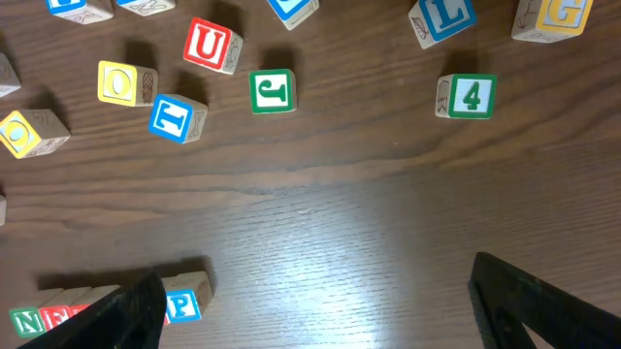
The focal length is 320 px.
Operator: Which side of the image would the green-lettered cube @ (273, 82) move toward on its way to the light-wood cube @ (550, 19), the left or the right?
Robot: Right
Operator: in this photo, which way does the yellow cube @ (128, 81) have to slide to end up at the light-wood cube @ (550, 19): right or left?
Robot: Right
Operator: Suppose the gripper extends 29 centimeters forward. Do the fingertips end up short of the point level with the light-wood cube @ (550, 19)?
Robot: Nope
